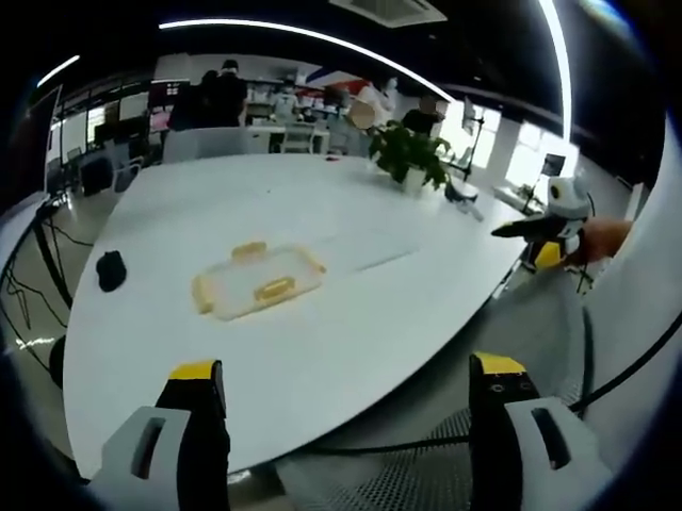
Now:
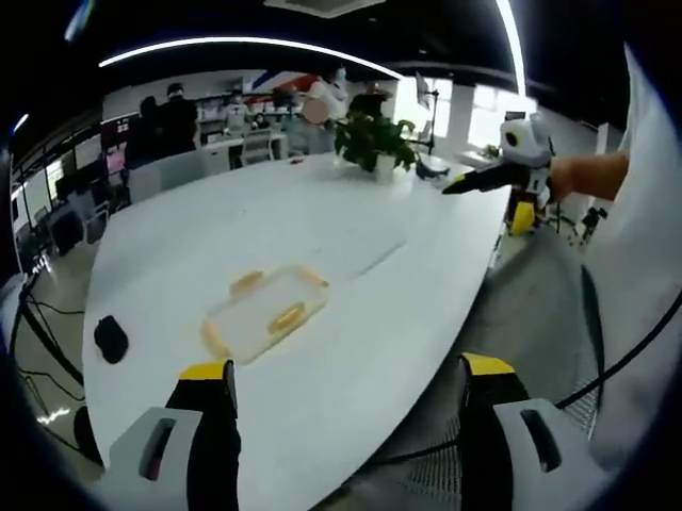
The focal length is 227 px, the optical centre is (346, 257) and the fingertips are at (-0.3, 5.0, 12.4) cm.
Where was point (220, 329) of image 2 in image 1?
[211, 284]
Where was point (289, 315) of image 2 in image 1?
[276, 286]
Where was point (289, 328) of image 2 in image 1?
[276, 299]
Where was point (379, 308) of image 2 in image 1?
[370, 303]
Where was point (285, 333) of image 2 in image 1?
[271, 303]
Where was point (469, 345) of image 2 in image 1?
[451, 362]
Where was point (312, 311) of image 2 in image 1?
[304, 290]
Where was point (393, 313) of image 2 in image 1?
[382, 311]
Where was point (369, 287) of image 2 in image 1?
[365, 283]
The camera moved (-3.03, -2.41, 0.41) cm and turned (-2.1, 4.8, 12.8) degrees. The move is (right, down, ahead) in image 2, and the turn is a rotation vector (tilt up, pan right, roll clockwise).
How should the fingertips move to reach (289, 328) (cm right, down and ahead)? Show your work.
Same point in image 1: (276, 299)
Lens distortion: small
Without the rotation = (276, 299) rotated by (2.1, -4.8, -12.8) degrees = (266, 308)
Parallax in x = 266 − 289 = -23 px
Pixels from centre = 266 − 346 = -80 px
Depth = (focal length × move right − pixels from centre × move ahead) / parallax = (227 × (-3.03) − (-80) × 0.41) / (-23) = (-687.81 − (-32.8)) / (-23) = -655.01 / (-23) = 28.5 cm
Right of the camera ≈ -7.7 cm
Down from the camera ≈ 9.5 cm
From the fingertips = (right, down, depth) − fingertips = (-7.7, 9.5, 28.5) − (-0.3, 5.0, 12.4) = (-7.4, 4.5, 16.1) cm
Would the fingertips close on that exact spot? no
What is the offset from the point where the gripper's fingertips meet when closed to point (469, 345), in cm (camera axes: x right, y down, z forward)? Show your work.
Same point in image 1: (451, 362)
Lens distortion: too large to triangulate
Depth by eye ≈ 28.7 cm
Right of the camera ≈ 18.5 cm
Down from the camera ≈ 13.3 cm
From the fingertips = (right, down, depth) − fingertips = (18.5, 13.3, 28.7) − (-0.3, 5.0, 12.4) = (18.8, 8.3, 16.3) cm
Would the fingertips close on that exact spot? no
